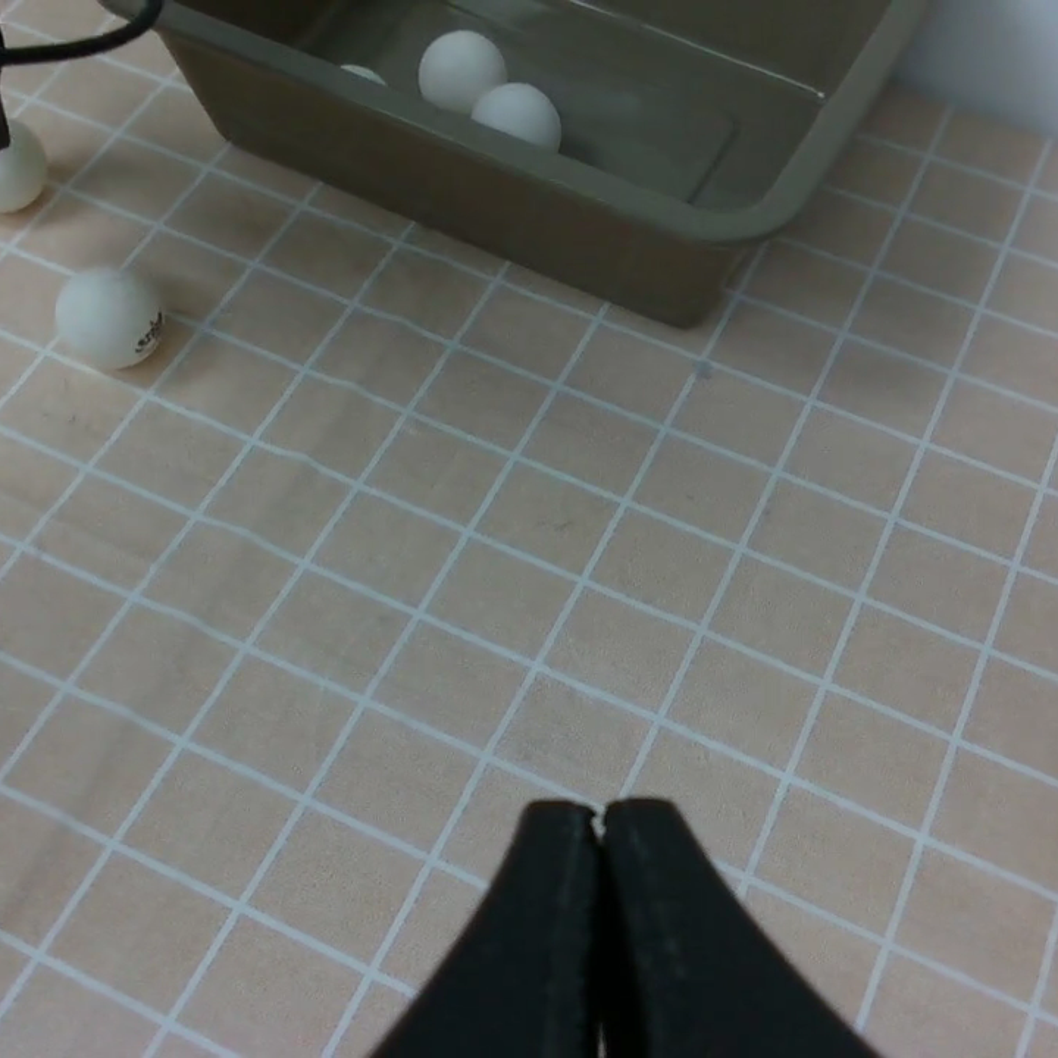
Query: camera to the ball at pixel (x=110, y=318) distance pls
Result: around 51.3 centimeters
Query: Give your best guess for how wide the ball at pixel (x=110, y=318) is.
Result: around 4.0 centimeters
